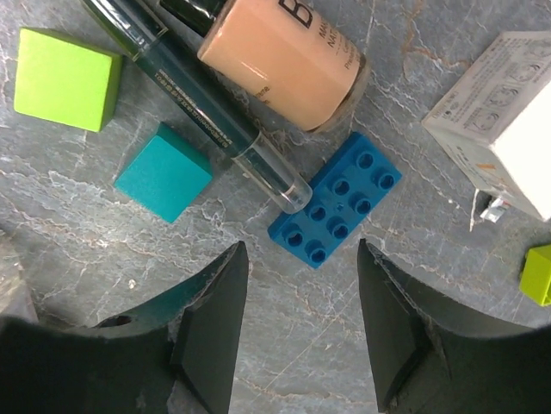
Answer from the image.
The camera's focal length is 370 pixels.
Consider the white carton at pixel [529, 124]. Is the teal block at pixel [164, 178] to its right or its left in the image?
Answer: left
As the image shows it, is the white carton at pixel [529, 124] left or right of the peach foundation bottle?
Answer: right
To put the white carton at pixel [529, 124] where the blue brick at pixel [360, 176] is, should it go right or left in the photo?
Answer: left
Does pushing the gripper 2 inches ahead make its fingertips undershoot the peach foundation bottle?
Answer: No.
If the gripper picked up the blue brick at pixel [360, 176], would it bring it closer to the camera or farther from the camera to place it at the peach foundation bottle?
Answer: closer
